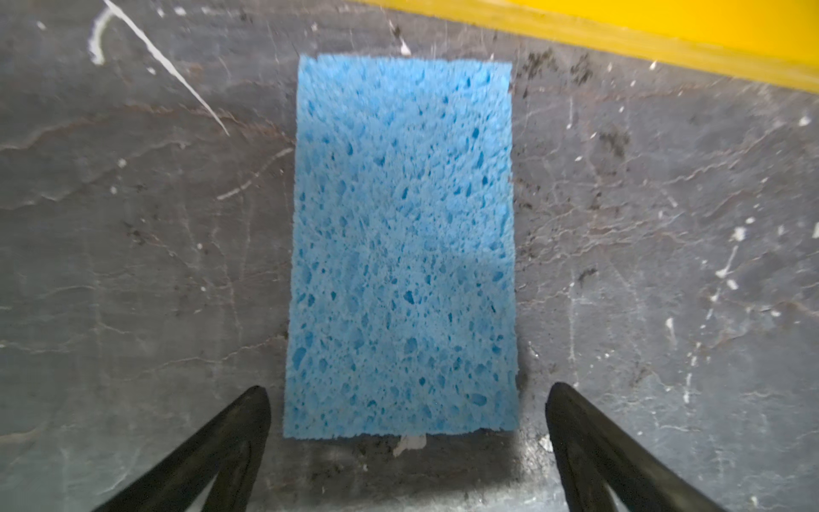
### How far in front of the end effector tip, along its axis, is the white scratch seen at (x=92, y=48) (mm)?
Roughly 69 millimetres ahead of the tips.

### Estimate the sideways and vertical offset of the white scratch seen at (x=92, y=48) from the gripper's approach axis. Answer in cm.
It's 12.0 centimetres left and 10.1 centimetres up.

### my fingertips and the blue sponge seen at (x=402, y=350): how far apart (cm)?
That's about 1.8 centimetres.

